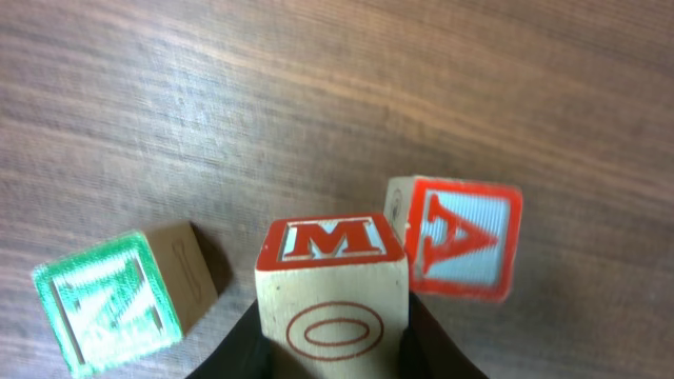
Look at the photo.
1. In a straight line, how far is the cube located at (127,293) from the fingertips? (Unit: inches) A rough figure will do.
2 inches.
